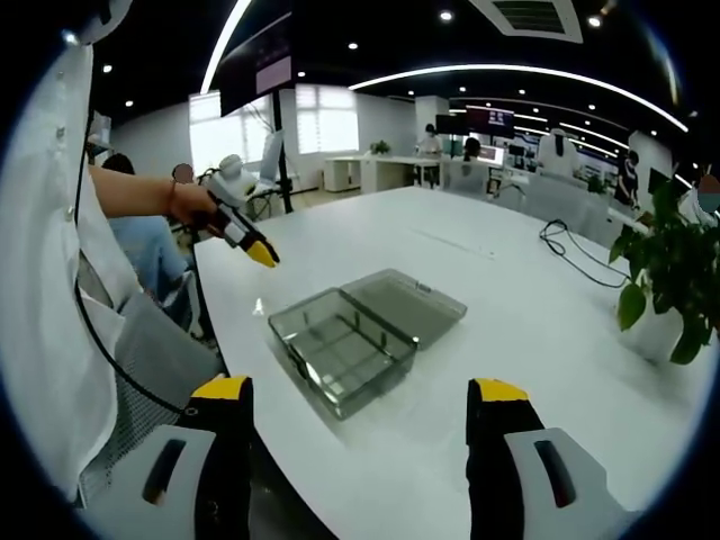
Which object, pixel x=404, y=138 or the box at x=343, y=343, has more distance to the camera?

pixel x=404, y=138

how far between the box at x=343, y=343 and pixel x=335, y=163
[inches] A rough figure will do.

197 in

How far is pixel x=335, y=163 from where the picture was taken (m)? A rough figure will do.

4.64 m

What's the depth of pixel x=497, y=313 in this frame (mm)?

349 mm

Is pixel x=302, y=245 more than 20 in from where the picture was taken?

yes

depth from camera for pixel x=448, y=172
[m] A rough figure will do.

1.99 m

